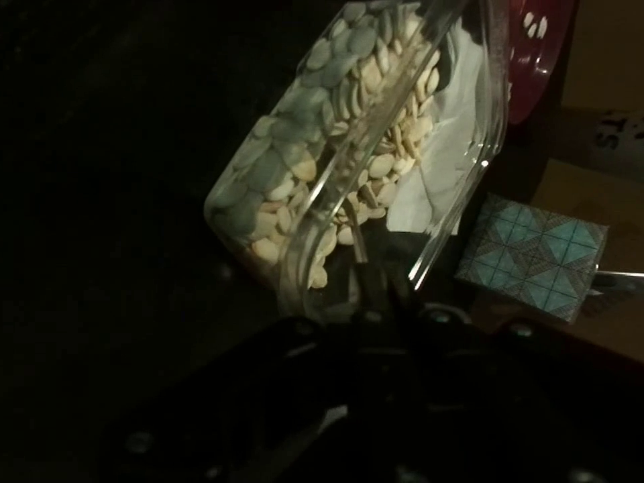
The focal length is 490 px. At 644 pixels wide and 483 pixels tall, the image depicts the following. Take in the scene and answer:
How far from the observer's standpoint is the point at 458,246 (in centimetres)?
56.6

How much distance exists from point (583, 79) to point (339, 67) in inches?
28.71

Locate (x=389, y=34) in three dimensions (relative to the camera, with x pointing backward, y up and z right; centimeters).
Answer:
(-21.8, 9.0, 2.9)

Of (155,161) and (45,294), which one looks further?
(155,161)

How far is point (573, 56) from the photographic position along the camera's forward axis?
803mm

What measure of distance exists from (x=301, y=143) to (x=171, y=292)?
0.08 m

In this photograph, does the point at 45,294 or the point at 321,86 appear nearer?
the point at 45,294

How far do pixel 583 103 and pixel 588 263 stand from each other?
1.274 ft

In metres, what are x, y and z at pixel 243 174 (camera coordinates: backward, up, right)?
(-0.195, 0.027, -0.032)

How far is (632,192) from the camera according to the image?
0.78m

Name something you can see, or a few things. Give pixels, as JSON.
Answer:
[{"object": "spoon", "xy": [357, 235]}]

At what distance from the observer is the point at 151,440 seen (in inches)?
3.25

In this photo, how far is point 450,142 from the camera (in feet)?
1.32

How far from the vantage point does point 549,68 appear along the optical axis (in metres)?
0.55

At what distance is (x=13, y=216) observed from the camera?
136 millimetres

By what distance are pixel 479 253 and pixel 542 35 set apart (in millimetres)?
237

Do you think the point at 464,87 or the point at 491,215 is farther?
the point at 491,215

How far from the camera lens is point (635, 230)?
770 mm
